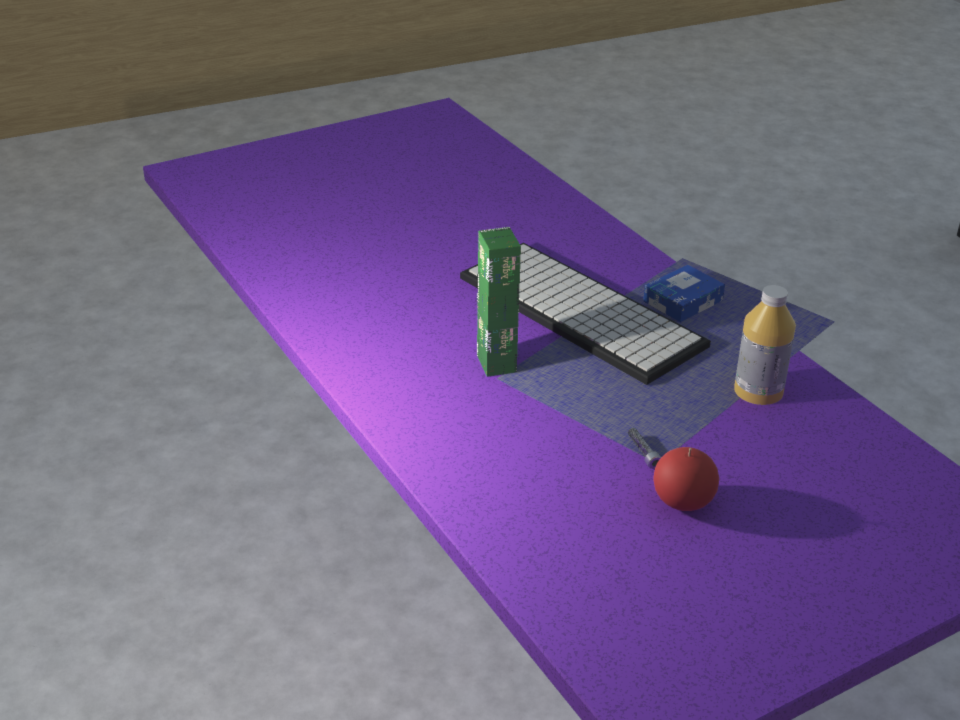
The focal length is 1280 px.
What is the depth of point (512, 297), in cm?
161.2
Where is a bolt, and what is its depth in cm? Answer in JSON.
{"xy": [644, 448], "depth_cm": 153.3}
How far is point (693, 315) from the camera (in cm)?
179.8
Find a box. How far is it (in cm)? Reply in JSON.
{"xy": [683, 293], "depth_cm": 179.3}
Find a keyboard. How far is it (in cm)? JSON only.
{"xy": [600, 318], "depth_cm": 175.9}
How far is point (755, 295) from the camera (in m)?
1.845
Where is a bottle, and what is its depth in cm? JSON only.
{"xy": [765, 349], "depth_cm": 158.2}
